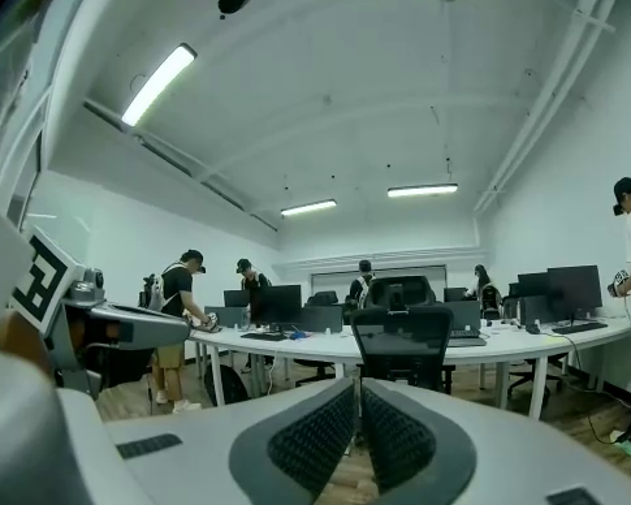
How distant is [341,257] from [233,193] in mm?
3023

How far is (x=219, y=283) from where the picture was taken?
4.028 meters

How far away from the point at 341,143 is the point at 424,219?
8.277 ft

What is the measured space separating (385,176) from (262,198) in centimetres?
294.6

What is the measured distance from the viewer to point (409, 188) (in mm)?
3060

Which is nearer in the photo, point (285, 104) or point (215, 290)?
point (285, 104)

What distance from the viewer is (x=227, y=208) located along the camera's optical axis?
4.593m

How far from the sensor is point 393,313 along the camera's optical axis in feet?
2.684

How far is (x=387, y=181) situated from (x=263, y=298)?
3.349m

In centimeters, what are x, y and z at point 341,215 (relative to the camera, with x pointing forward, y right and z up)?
(507.5, 65.4, 96.9)

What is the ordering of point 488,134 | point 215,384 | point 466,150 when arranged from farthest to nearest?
point 466,150 > point 488,134 > point 215,384

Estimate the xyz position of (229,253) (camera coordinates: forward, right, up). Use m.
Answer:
(4.431, -1.942, 0.012)

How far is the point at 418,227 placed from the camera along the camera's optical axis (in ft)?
13.551

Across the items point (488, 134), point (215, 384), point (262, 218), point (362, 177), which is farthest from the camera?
point (262, 218)

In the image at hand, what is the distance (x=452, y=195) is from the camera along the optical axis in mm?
3830

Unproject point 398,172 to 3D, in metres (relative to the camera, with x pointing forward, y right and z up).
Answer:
(3.542, 1.565, 1.615)

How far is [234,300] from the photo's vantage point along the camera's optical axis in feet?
8.317

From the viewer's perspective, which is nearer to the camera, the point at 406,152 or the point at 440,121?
the point at 440,121

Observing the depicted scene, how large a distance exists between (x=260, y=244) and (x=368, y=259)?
2873mm

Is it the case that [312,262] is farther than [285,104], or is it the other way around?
[312,262]

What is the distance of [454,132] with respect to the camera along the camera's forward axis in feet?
7.645

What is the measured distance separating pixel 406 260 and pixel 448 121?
2.892 meters

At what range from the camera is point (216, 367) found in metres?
1.566
